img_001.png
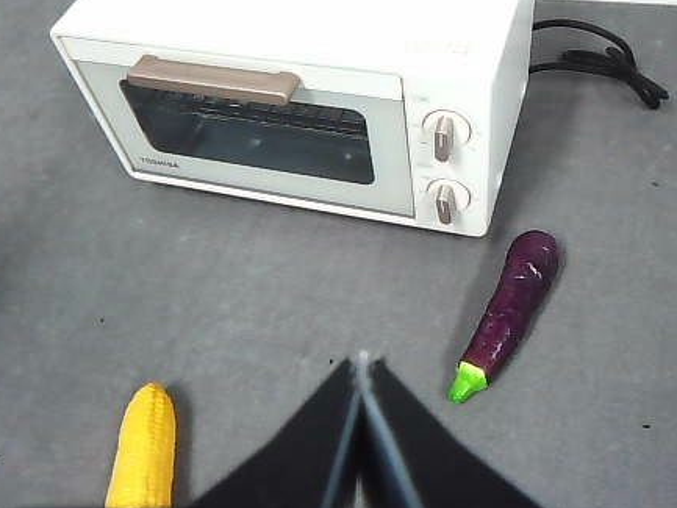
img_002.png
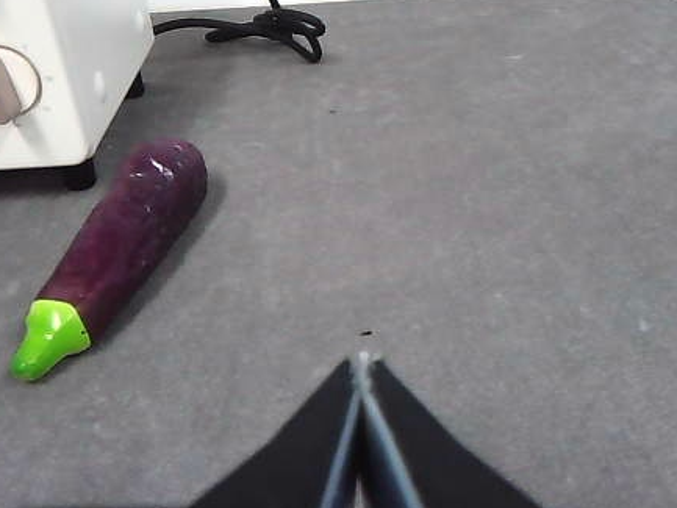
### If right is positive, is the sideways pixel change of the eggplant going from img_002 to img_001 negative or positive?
positive

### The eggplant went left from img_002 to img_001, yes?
no

